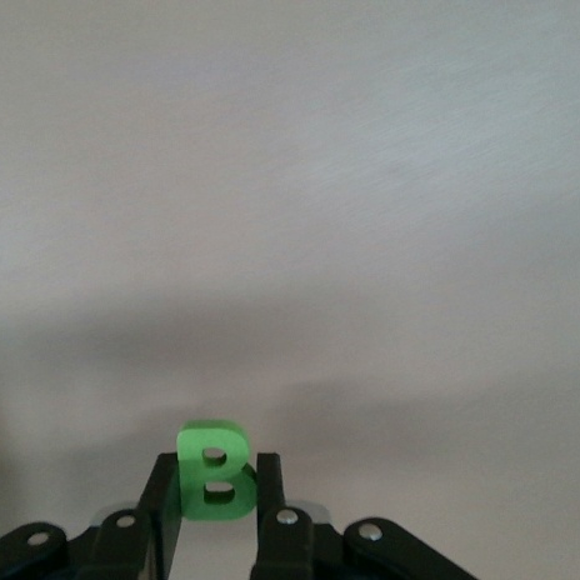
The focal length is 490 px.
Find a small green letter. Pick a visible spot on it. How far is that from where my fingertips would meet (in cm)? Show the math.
Where the fingertips would meet: pixel (218, 478), depth ≈ 16.4 cm
Small green letter: pixel (218, 475), depth ≈ 15.0 cm
Forward = object depth - fingertip depth = 15.0 - 16.4 = -1.4 cm
Right of the fingertips ≈ 0.1 cm
Down from the fingertips ≈ -0.6 cm
Distance = √(forward² + right² + down²) = √((-1.4)² + 0.1² + (-0.6)²) = 1.5 cm
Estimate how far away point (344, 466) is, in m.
0.207
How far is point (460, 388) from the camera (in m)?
0.200
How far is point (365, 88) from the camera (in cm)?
18.8
